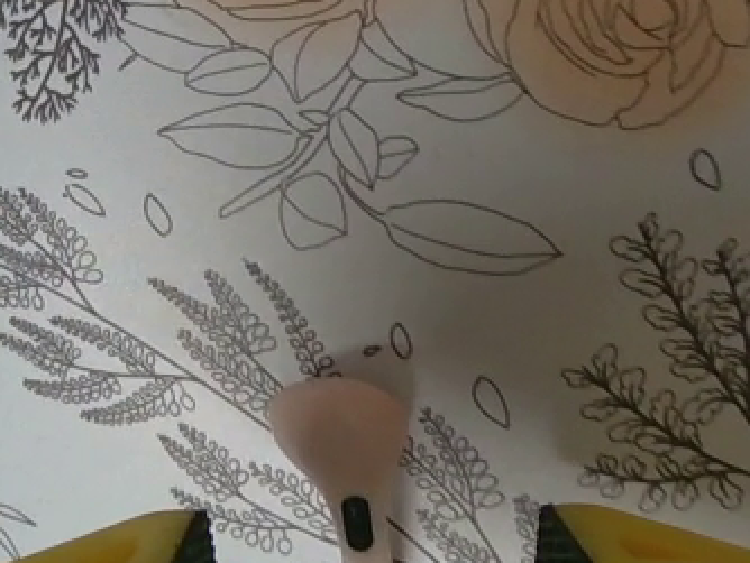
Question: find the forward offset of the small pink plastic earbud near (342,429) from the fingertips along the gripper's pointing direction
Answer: Around 1.3cm to go.

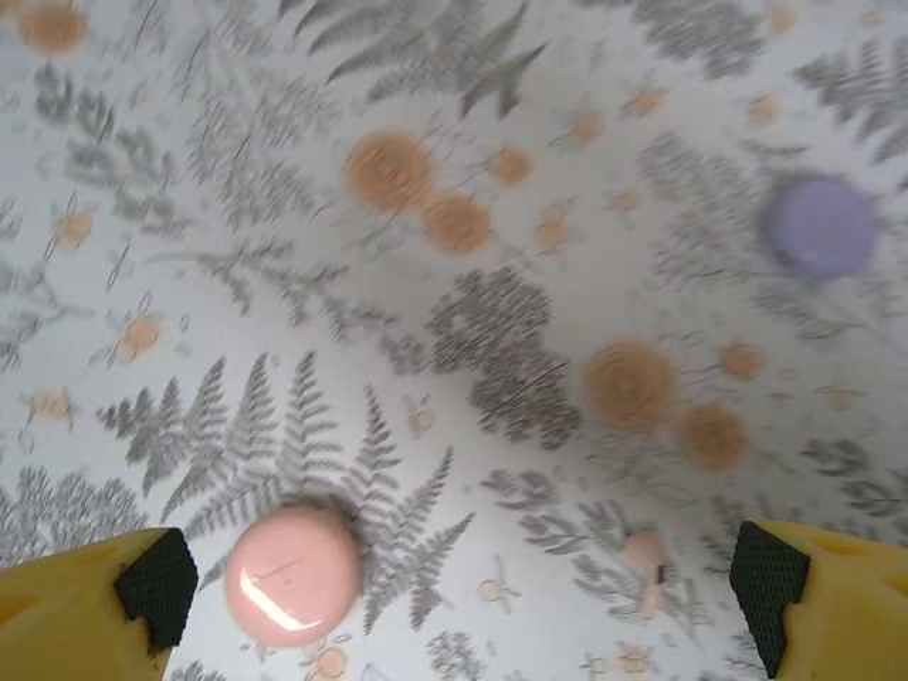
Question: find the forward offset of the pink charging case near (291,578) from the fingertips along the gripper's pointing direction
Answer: Around 7.7cm to go.

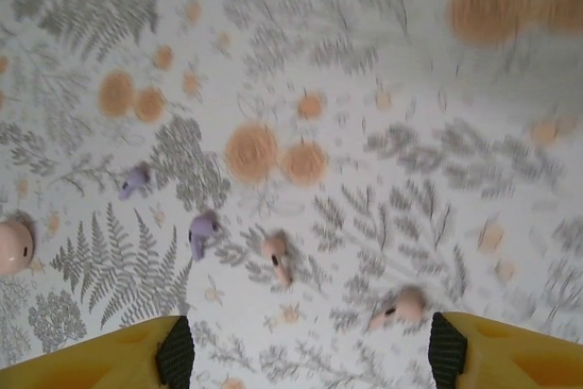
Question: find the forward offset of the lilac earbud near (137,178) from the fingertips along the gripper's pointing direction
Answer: Around 22.1cm to go.

